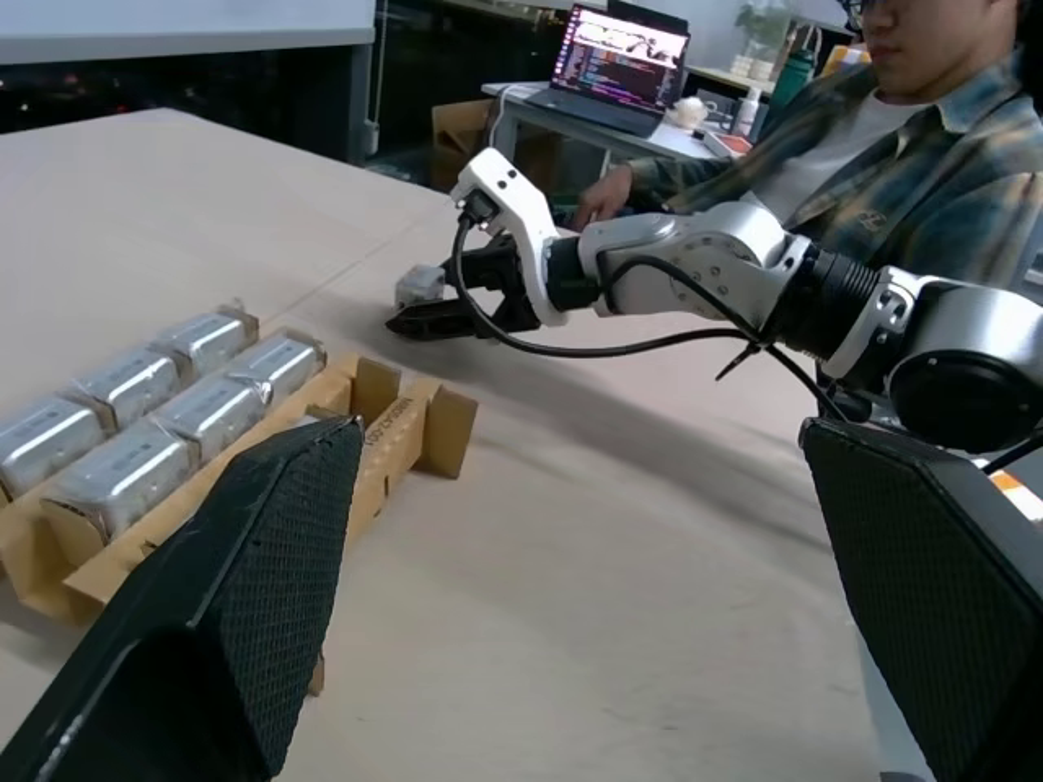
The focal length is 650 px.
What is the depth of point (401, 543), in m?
0.307
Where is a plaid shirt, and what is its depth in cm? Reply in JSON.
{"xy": [939, 199], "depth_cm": 76.0}
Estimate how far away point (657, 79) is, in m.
1.512
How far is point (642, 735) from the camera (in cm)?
25.2
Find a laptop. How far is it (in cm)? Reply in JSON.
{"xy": [616, 77], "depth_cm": 153.2}
